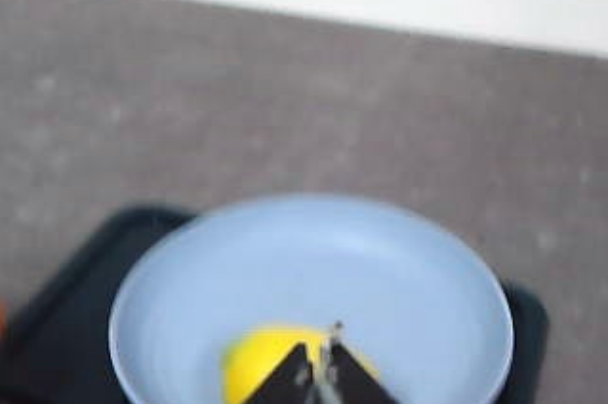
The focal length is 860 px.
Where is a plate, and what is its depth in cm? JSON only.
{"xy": [344, 269], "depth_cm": 48.8}
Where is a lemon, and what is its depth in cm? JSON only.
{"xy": [258, 357], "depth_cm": 37.3}
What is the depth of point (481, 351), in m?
0.426
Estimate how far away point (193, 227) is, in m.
0.484
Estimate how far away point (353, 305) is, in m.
0.468
